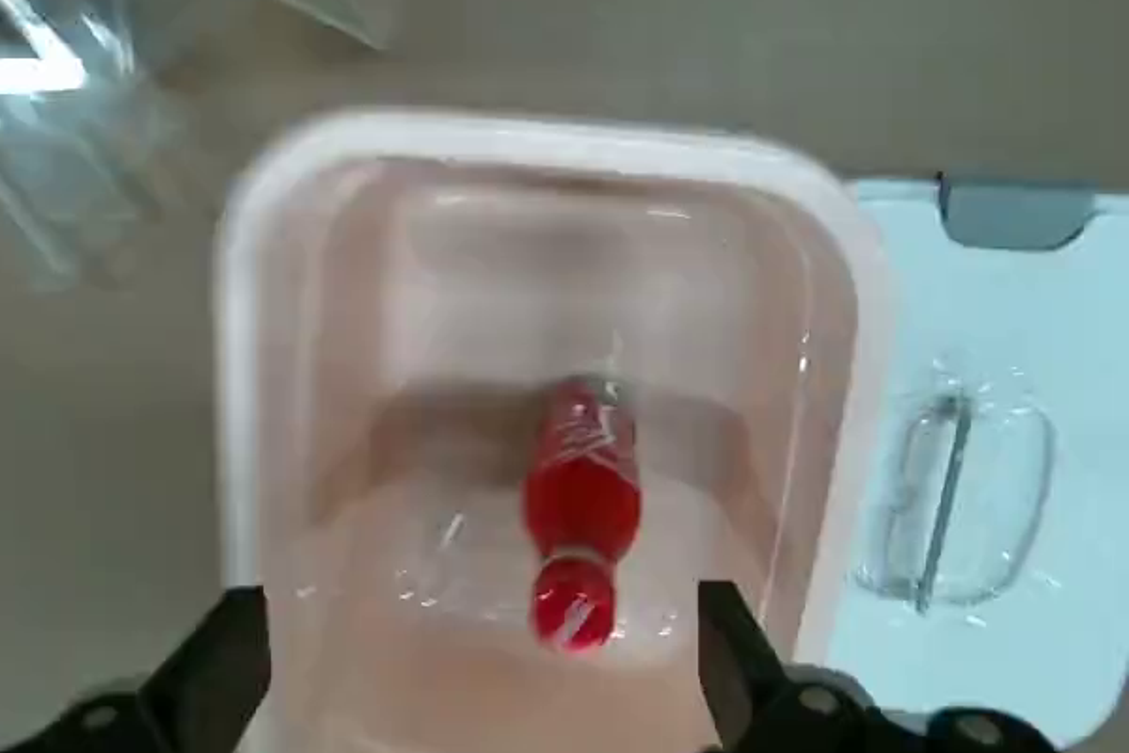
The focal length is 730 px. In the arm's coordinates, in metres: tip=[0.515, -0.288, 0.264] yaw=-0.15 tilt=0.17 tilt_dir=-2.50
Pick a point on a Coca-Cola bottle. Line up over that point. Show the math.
Coca-Cola bottle: pixel (586, 490)
Where the gripper would land: (568, 326)
Error right in the image ≈ 0.015 m
Error up in the image ≈ -0.040 m
Image right, in the arm's axes = (cos(yaw), sin(yaw)) = (cos(-0.15), sin(-0.15)) = (0.989, -0.149)
Image up, in the arm's axes = (-sin(yaw), cos(yaw)) = (0.149, 0.989)
Move = error right × image right + error up × image up = 0.015 × (0.989, -0.149) + (-0.040) × (0.149, 0.989) = (0.009, -0.042) m
New position = tip + move = (0.515, -0.288) + (0.009, -0.042) = (0.524, -0.330) m
Length of the move = √(0.009² + (-0.042)²) = 0.043 m
Lined up to begin with (within 0.02 m)? 0.043 ≥ 0.02, so no
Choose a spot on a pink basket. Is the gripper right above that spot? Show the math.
Pink basket: pixel (546, 136)
Where the gripper would land: (568, 326)
Error right in the image ≈ 0.003 m
Error up in the image ≈ 0.096 m
Image right, in the arm's axes = (cos(yaw), sin(yaw)) = (cos(-0.15), sin(-0.15)) = (0.989, -0.149)
Image up, in the arm's axes = (-sin(yaw), cos(yaw)) = (0.149, 0.989)
Move = error right × image right + error up × image up = 0.003 × (0.989, -0.149) + 0.096 × (0.149, 0.989) = (0.017, 0.094) m
New position = tip + move = (0.515, -0.288) + (0.017, 0.094) = (0.532, -0.194) m
Length of the move = √(0.017² + 0.094²) = 0.096 m
Lined up (within 0.02 m)? 0.096 ≥ 0.02, so no
